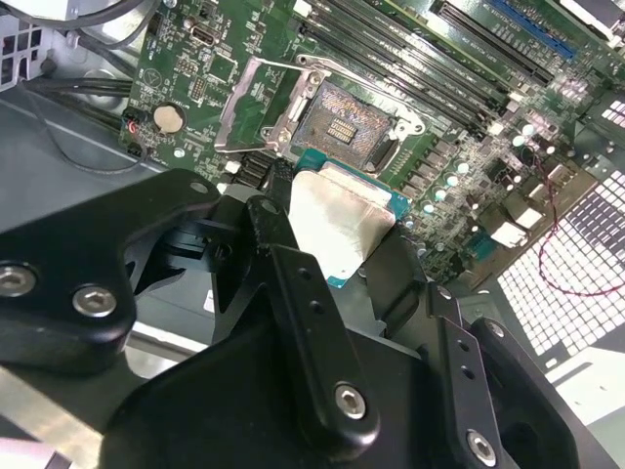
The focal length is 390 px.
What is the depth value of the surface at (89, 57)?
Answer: 27.1 cm
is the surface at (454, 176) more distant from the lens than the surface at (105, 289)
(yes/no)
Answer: yes
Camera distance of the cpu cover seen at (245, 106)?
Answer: 27.3 cm
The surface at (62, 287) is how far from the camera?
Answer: 5.9 cm
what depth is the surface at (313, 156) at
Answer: 13.4 cm
